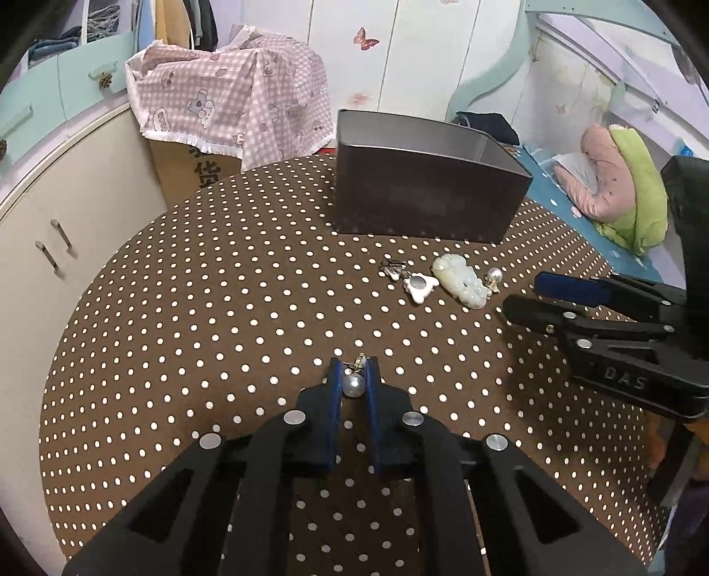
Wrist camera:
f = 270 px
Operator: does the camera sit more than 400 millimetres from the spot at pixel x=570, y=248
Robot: no
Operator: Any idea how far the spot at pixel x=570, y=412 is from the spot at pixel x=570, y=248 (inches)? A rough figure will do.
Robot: 8 inches
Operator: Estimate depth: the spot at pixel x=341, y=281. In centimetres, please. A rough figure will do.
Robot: 17 centimetres
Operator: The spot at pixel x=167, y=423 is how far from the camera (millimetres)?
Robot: 102 millimetres
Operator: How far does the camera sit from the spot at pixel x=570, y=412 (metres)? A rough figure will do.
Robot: 0.12 metres
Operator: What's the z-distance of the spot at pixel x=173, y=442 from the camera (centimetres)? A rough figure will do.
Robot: 10 centimetres
